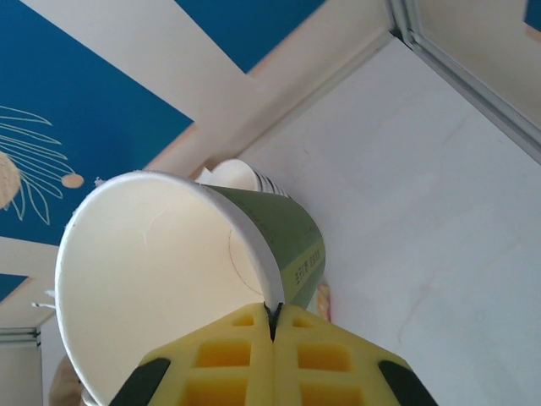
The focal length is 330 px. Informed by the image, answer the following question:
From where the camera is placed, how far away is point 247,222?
0.095 m

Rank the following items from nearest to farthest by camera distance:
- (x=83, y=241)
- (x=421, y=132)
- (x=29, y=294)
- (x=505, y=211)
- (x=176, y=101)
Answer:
(x=83, y=241) < (x=505, y=211) < (x=421, y=132) < (x=176, y=101) < (x=29, y=294)

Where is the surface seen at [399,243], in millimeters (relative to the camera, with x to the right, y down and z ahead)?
(191, 58, 484)

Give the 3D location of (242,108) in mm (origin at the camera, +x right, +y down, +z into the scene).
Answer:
(-50, -177, 622)

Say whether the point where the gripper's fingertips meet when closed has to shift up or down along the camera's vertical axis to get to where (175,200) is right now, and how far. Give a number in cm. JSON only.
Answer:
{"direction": "up", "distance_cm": 3.5}

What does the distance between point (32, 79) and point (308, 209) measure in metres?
0.445

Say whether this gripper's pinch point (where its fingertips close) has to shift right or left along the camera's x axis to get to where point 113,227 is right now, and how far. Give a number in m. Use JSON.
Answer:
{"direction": "left", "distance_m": 0.061}

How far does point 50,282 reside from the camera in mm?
801

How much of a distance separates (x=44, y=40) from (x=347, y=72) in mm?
481

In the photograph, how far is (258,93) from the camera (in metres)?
0.611

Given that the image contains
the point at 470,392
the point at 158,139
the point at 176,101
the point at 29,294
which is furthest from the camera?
the point at 29,294

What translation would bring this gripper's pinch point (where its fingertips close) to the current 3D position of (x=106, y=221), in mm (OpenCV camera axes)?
(-62, -27, 28)

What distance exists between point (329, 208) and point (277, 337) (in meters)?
0.495

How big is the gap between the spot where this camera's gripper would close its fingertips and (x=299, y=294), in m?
0.022

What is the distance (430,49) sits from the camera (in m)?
0.562

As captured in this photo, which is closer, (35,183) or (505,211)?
(505,211)

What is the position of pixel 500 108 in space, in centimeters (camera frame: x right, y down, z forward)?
(33.5, -13.7, 47.6)

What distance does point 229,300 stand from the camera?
17.5 centimetres

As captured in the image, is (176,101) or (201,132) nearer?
(176,101)

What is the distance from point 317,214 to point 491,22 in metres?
0.348

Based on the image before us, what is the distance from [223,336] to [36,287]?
36.28 inches

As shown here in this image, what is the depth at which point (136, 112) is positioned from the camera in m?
0.540

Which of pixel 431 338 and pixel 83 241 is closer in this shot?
pixel 83 241

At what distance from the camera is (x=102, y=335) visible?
0.417ft

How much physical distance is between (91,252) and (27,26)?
41.5cm

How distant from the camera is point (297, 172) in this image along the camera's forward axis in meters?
0.610

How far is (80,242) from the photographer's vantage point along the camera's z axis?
0.119m
